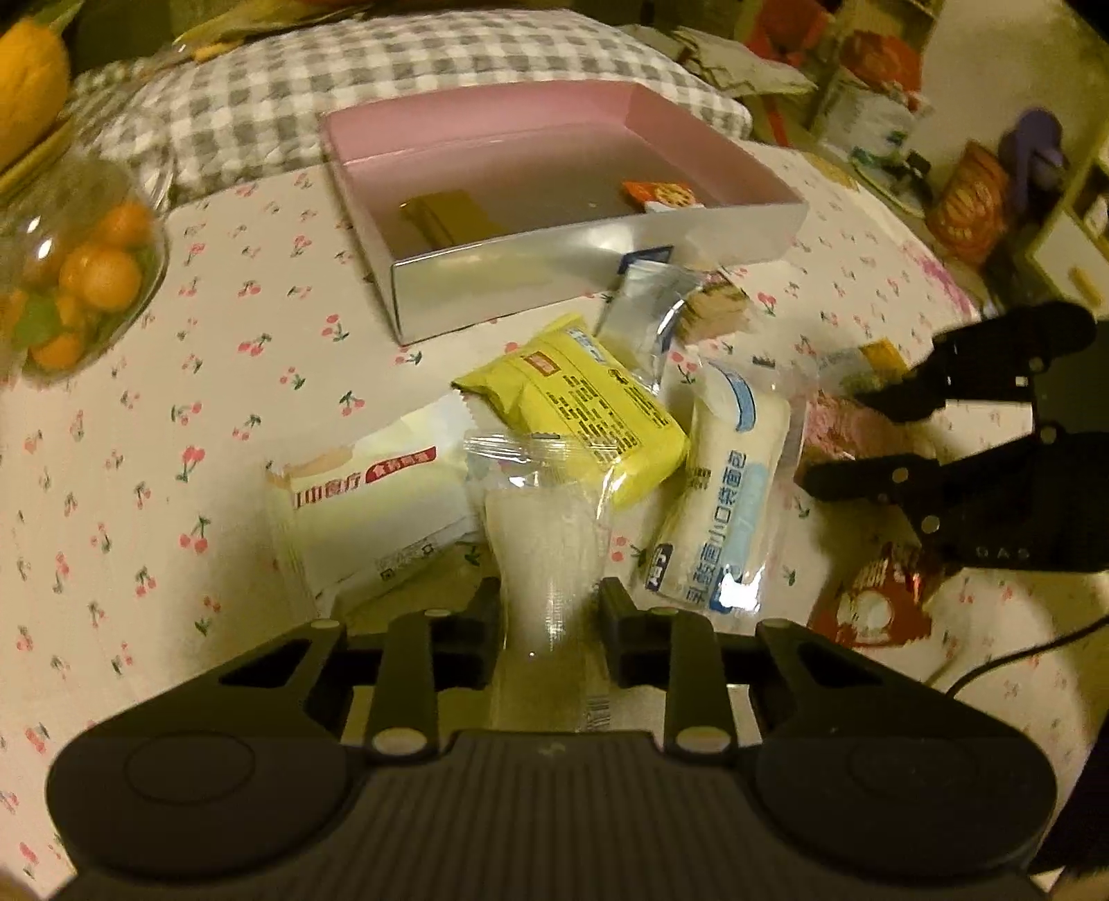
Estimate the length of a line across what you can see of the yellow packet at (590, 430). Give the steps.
Physical size ≈ 7.5 cm
Endpoints: (517, 349), (647, 493)
Size in pixels = √((647 - 517)² + (493 - 349)²) = 194 px
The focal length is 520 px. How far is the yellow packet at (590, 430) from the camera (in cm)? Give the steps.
Distance = focal length · physical size / size in pixels = 520 · 7.5 / 194 = 20.1 cm
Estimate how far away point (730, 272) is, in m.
0.272
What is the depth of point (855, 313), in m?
0.277
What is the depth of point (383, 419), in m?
0.200
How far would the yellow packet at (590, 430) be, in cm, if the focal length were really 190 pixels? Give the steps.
Distance = focal length · physical size / size in pixels = 190 · 7.5 / 194 = 7.3 cm
